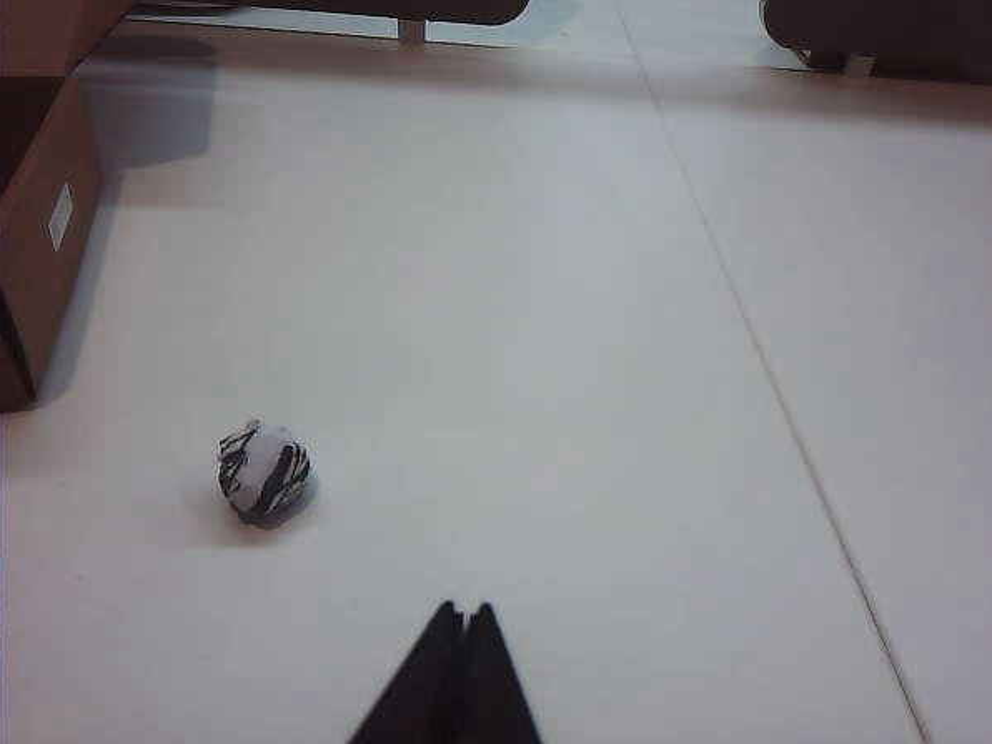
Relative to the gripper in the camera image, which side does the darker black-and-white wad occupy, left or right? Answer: left
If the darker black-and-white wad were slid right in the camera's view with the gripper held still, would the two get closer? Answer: yes
